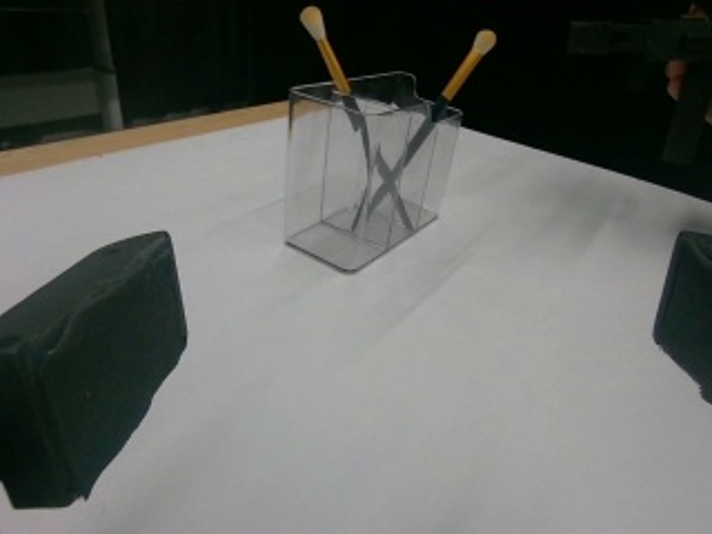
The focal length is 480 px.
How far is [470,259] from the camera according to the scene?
341mm

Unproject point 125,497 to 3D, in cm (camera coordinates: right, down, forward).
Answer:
(-8.1, 8.1, 17.4)

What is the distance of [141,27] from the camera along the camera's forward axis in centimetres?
189.0

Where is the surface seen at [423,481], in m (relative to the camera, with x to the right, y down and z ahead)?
(0.027, 0.085, 0.190)

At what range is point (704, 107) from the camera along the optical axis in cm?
36.3

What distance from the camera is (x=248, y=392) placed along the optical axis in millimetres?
219

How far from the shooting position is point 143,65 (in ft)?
6.361

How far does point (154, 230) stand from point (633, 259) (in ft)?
1.166

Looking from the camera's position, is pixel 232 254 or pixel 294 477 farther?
pixel 232 254

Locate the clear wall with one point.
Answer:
[372,185]

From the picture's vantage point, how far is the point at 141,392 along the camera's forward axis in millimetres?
70

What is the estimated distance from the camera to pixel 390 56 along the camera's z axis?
1.086 metres

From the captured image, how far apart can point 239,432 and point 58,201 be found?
24.3 centimetres

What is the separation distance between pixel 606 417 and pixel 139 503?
20.5 centimetres

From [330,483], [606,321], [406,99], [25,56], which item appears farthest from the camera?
[25,56]

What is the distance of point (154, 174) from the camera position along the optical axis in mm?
402

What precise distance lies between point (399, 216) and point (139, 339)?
0.271 metres

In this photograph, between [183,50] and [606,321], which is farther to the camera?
[183,50]
